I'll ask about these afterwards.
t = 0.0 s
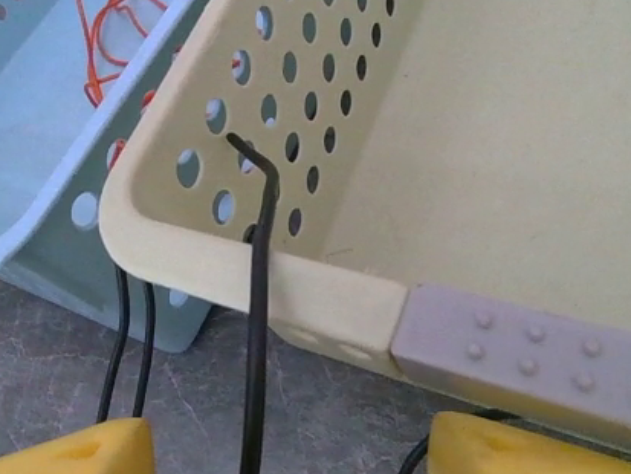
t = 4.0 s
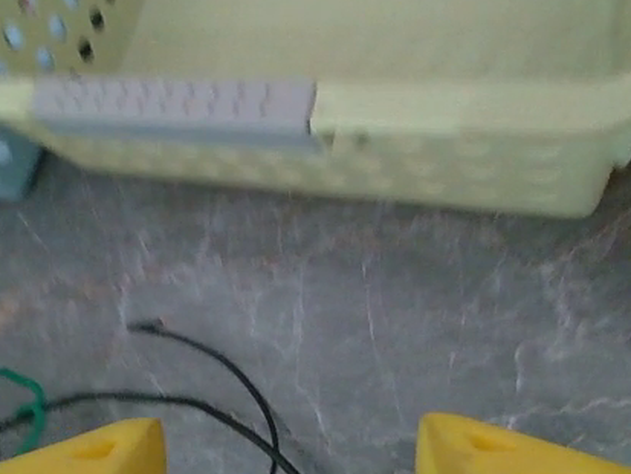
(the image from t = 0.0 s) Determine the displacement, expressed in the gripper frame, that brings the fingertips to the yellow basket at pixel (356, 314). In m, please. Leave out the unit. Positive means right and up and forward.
0.010, 0.023, 0.002

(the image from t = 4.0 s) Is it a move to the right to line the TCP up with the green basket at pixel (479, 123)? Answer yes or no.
yes

